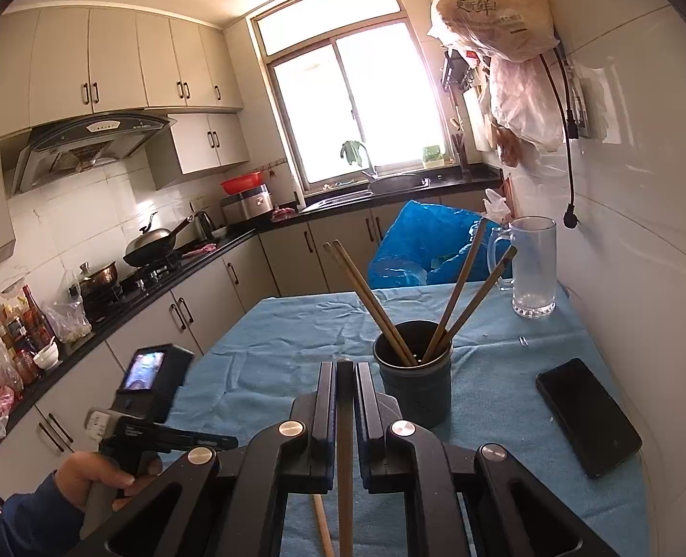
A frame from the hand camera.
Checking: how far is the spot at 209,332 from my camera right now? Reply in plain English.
Depth: 131.8 centimeters.

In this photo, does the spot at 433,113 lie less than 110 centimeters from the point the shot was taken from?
No.

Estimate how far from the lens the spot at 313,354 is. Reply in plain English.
Looks like 48.0 centimeters.

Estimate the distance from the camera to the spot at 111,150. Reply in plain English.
I'd estimate 112.4 centimeters.

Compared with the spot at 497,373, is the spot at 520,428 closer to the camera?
Yes.

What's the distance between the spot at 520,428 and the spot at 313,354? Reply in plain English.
Approximately 34.1 centimeters.

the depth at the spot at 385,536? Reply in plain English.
It's roughly 18.2 centimeters from the lens.

